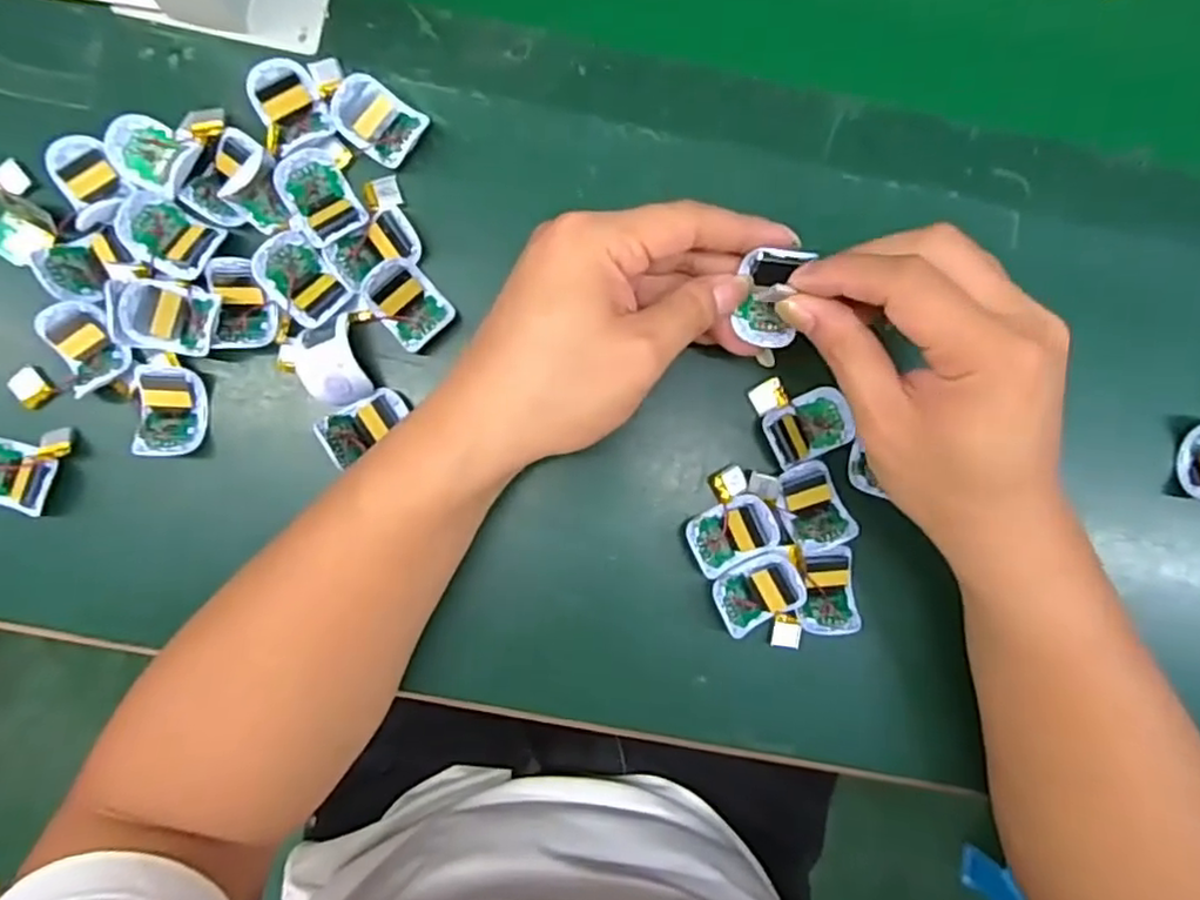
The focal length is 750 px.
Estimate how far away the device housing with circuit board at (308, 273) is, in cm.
34.9
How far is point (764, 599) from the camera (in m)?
0.362
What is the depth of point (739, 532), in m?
0.361
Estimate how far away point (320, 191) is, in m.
0.346
